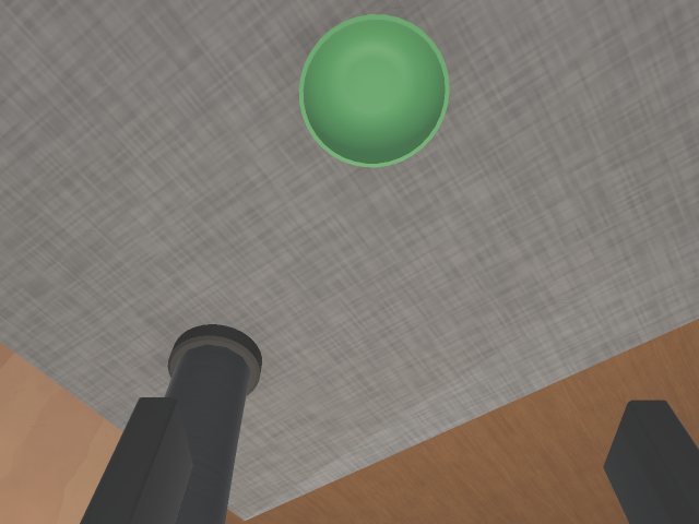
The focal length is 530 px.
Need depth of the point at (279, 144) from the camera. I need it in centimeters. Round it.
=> 42 cm
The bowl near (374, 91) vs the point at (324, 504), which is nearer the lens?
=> The bowl near (374, 91)
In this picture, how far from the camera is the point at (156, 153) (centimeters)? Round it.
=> 42 cm
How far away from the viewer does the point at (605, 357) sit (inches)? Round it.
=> 21 in
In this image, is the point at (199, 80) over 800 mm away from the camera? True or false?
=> False
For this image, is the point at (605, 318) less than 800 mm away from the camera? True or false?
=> True
